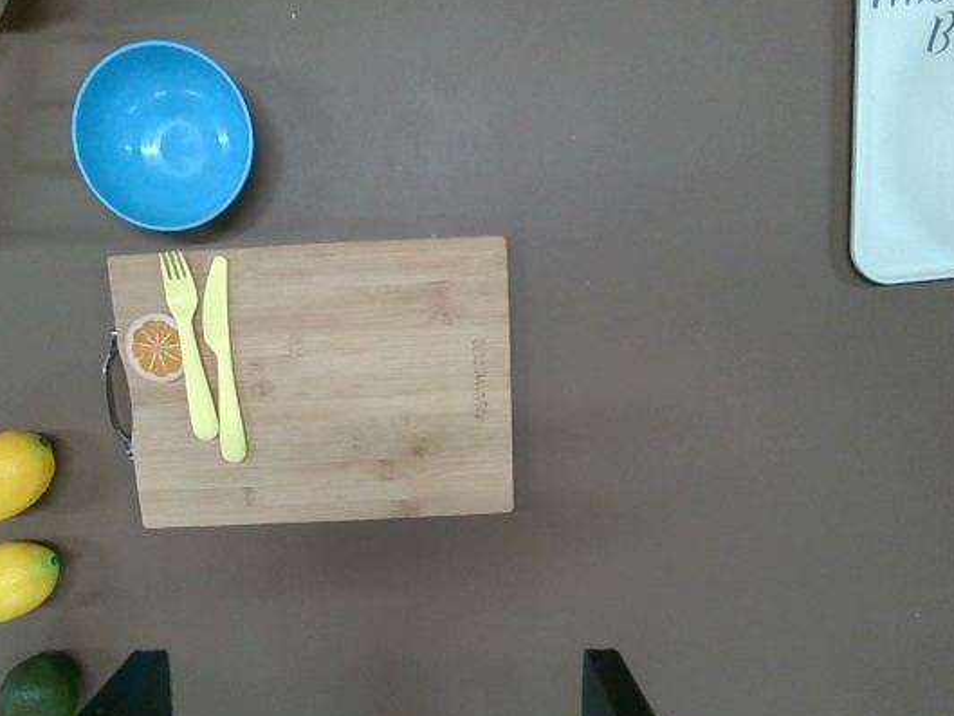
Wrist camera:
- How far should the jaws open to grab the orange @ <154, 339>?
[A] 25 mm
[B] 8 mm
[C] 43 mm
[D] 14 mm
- C
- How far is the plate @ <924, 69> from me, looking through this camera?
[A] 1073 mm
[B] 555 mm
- B
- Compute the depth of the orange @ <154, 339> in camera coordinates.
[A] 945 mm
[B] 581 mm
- B
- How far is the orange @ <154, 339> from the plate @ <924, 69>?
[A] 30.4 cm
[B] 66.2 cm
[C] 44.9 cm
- B
